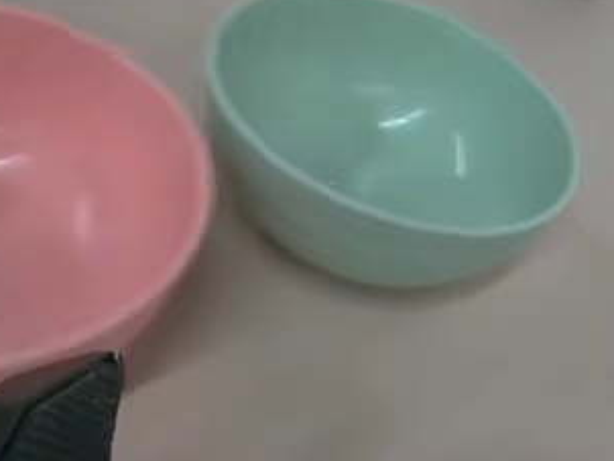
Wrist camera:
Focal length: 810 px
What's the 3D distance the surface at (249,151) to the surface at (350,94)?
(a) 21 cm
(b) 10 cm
(b)

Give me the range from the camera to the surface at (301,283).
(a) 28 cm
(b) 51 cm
(a)

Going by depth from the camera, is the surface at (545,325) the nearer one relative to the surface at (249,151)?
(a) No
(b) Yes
(a)

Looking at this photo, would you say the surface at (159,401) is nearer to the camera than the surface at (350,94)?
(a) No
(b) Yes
(b)

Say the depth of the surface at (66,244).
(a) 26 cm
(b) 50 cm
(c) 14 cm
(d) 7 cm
(a)

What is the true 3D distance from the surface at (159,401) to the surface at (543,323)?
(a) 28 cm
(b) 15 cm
(b)

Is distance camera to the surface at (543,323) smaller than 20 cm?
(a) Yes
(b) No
(b)

